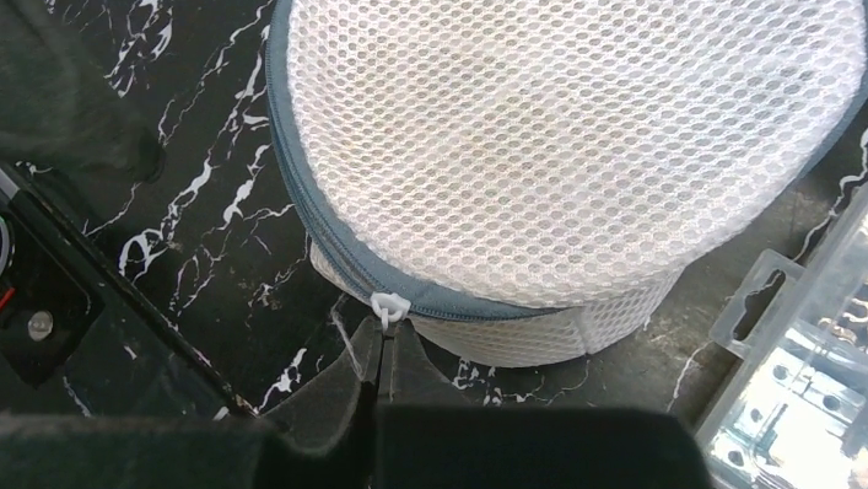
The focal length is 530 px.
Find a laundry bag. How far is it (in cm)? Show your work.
Pixel: (548, 121)
Edge pixels: (280, 166), (808, 166)
Apparent size = 808 − 280 = 528 px
Physical size ≈ 13.9 cm
Depth = focal length × physical size ÷ apparent size = 530 × 13.9 ÷ 528 = 14.0 cm
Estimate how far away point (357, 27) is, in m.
0.162
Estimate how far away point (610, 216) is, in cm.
13.4
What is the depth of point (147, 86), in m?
0.362
